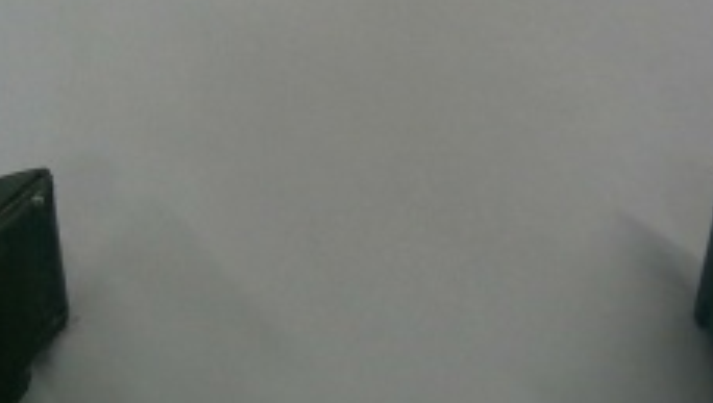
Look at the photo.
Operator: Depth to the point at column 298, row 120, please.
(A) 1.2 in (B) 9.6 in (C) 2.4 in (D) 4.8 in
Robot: D
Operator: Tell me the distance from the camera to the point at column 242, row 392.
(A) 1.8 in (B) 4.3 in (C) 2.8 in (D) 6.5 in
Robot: B
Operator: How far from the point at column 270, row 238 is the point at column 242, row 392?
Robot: 1.0 in
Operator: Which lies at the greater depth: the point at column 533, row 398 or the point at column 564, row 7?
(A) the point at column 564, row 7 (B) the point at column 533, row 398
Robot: A
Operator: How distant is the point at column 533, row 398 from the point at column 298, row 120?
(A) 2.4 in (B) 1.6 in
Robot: A
